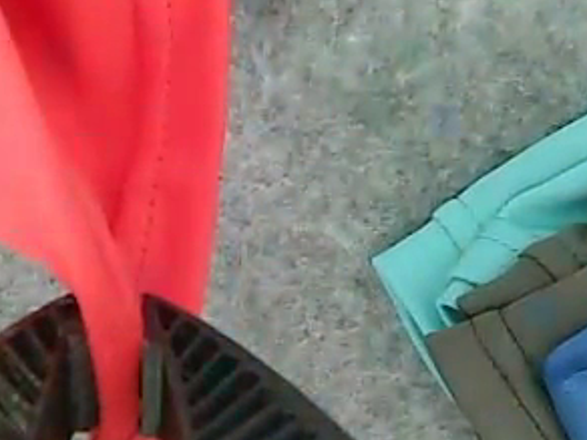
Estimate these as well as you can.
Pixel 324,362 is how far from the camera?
The depth is 25.8 cm.
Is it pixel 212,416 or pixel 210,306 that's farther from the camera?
Pixel 210,306 is more distant.
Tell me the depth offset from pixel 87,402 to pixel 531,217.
10.1 cm.
